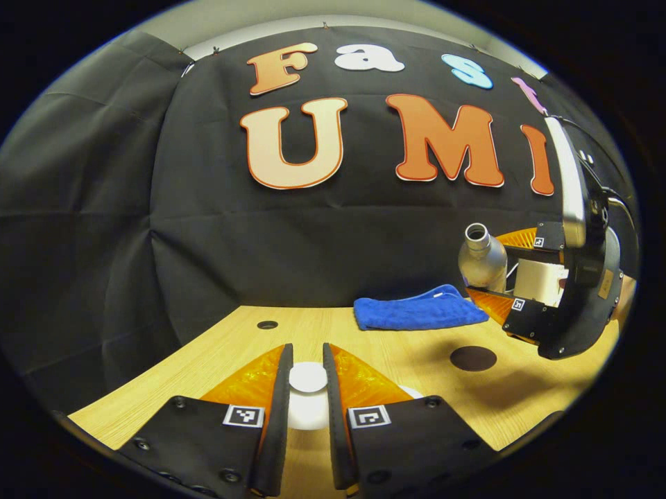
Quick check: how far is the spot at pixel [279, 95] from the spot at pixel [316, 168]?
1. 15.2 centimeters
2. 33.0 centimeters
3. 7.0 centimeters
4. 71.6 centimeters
2. 33.0 centimeters
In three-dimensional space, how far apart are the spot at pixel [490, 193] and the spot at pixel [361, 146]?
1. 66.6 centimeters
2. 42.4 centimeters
2. 42.4 centimeters
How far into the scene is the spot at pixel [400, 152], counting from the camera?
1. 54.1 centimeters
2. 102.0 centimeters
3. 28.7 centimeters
1. 54.1 centimeters
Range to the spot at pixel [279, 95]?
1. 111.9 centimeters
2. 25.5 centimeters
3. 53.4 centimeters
3. 53.4 centimeters
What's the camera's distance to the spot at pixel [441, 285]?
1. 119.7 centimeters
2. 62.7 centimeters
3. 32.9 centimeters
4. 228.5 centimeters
2. 62.7 centimeters
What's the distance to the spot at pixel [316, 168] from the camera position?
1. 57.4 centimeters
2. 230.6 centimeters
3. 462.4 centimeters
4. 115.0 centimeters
1. 57.4 centimeters
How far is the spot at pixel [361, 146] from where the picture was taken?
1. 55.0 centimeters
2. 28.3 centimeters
1. 55.0 centimeters
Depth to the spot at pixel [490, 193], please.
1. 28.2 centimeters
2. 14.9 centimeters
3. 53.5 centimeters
3. 53.5 centimeters
